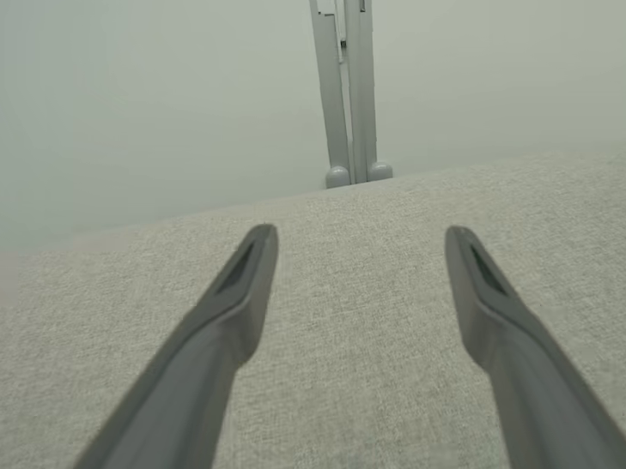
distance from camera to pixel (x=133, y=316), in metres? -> roughly 0.244 metres
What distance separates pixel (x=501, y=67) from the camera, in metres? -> roughly 0.614 metres
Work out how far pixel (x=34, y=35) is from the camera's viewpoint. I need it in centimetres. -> roughly 52.0 centimetres
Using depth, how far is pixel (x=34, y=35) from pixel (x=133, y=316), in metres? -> roughly 0.467 metres
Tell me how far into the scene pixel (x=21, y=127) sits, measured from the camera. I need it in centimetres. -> roughly 57.5 centimetres
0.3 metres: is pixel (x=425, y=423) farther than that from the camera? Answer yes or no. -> no
